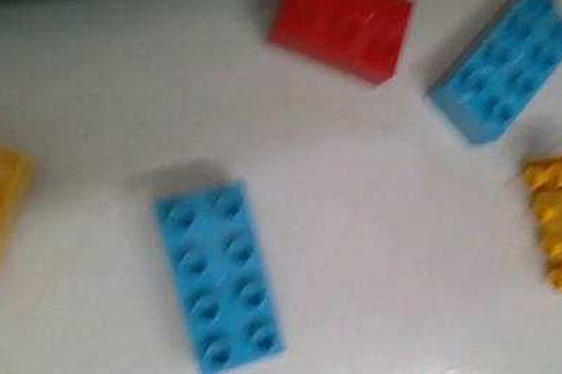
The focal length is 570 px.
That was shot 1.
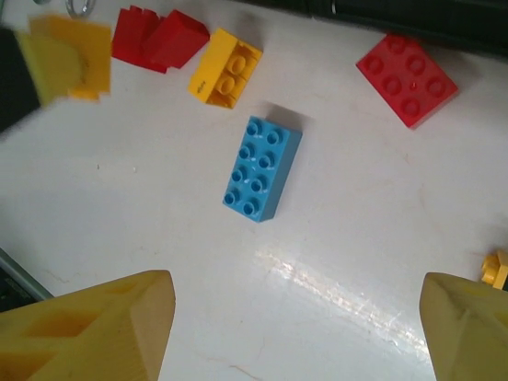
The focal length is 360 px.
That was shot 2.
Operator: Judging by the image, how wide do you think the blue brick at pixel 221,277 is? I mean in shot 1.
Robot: 31 millimetres
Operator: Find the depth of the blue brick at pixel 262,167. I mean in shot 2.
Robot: 228 millimetres
